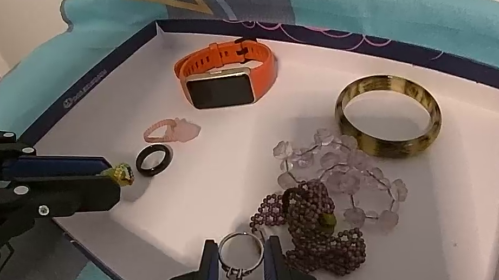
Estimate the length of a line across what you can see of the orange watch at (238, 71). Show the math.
Actual span ≈ 6.2 cm
Edges: (180, 81), (276, 65)
Span in the image = √((276 - 180)² + (81 - 65)²) = 97 px
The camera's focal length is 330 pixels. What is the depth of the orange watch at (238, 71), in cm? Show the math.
Depth = focal length · actual span / span in the image = 330 · 6.2 / 97 = 21.1 cm
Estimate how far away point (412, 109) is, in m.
0.17
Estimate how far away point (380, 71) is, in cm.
18.9
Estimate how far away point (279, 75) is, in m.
0.22
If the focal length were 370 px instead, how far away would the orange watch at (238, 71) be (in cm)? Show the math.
Depth = focal length · actual span / span in the image = 370 · 6.2 / 97 = 23.6 cm
